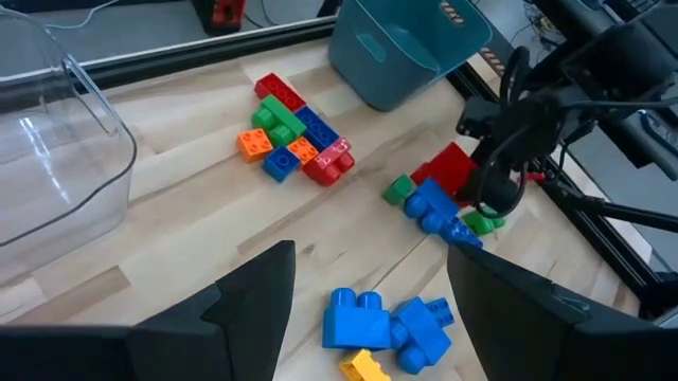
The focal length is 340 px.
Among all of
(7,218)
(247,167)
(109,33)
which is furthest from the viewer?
(109,33)

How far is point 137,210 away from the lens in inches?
13.20

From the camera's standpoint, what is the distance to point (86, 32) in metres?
1.331

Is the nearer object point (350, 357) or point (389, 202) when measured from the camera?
point (350, 357)

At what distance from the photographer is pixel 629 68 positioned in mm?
322

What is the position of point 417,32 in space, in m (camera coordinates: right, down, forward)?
(0.153, -0.327, 0.690)

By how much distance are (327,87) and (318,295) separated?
12.56 inches

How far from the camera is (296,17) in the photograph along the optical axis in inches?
76.12

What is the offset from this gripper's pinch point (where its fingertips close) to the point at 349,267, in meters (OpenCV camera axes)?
(-0.002, 0.068, 0.298)

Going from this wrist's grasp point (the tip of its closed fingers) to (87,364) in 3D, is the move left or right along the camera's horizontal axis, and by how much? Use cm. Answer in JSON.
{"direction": "left", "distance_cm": 3.7}

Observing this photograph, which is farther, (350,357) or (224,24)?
(224,24)

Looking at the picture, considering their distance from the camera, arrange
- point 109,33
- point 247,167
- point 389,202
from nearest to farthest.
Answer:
point 247,167, point 389,202, point 109,33

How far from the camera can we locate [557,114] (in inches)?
12.80

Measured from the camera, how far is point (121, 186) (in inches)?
11.19

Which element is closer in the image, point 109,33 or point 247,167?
point 247,167

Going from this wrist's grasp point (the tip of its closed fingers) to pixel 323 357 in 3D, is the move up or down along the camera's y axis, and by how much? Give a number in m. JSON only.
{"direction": "down", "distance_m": 0.148}

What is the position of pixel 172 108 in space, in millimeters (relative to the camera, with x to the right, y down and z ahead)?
(-200, -101, 402)

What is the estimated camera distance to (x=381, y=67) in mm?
486

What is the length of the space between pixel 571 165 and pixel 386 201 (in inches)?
20.67

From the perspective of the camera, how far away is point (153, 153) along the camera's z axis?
1.207ft

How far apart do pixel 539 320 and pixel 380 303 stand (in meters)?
0.326

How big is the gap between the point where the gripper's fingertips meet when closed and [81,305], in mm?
297

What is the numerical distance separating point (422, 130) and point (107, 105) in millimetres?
453

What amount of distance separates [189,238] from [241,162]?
4.33 inches

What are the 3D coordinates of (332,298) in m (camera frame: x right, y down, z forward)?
(-0.011, 0.111, 0.361)

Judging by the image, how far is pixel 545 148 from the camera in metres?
0.347

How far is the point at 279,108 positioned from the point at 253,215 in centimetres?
14.0
